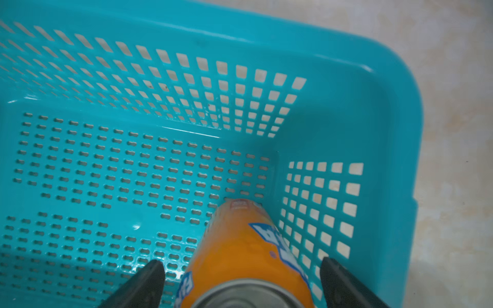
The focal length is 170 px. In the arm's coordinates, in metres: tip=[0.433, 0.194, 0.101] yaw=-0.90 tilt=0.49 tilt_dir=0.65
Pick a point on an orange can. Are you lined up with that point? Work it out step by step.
Orange can: at (244, 271)
Going straight down, the gripper lands at: (244, 262)
Offset right in the image: about 0.000 m
Offset up in the image: about 0.009 m, after correcting for the viewing angle (in raw pixels, the point is below the landing spot)
Image right, in the arm's axes = (cos(yaw), sin(yaw)) = (cos(-0.90), sin(-0.90)) = (0.622, -0.783)
Image up, in the arm's axes = (-sin(yaw), cos(yaw)) = (0.783, 0.622)
Move = offset right * image right + offset up * image up = 0.000 * (0.622, -0.783) + 0.009 * (0.783, 0.622) = (0.007, 0.006) m
Goal = tip + move = (0.433, 0.194) + (0.007, 0.006) = (0.440, 0.200) m
Length of the move = sqrt(0.007^2 + 0.006^2) = 0.009 m
Lined up (within 0.02 m)? 0.009 < 0.02, so yes
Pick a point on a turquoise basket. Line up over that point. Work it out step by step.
Turquoise basket: at (170, 107)
Going straight down, the gripper lands at: (244, 262)
Offset right in the image: about -0.066 m
Offset up in the image: about 0.098 m
Image right, in the arm's axes = (cos(yaw), sin(yaw)) = (cos(-0.90), sin(-0.90)) = (0.622, -0.783)
Image up, in the arm's axes = (-sin(yaw), cos(yaw)) = (0.783, 0.622)
Move = offset right * image right + offset up * image up = -0.066 * (0.622, -0.783) + 0.098 * (0.783, 0.622) = (0.036, 0.113) m
Goal = tip + move = (0.433, 0.194) + (0.036, 0.113) = (0.469, 0.307) m
Length of the move = sqrt(0.036^2 + 0.113^2) = 0.119 m
Lined up before moving (within 0.02 m)? 0.119 >= 0.02, so no
